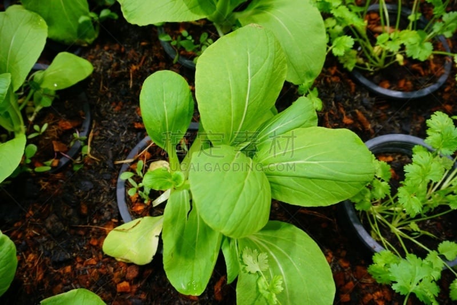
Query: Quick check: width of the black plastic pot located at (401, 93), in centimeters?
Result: 13 centimeters
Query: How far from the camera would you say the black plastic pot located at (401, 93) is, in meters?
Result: 0.70 meters
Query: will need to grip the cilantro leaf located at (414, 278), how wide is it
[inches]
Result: 2 inches
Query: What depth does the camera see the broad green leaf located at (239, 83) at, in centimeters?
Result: 50 centimeters
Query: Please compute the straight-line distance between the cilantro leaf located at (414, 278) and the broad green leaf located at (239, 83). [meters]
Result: 0.25 meters
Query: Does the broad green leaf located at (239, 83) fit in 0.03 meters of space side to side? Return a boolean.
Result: False
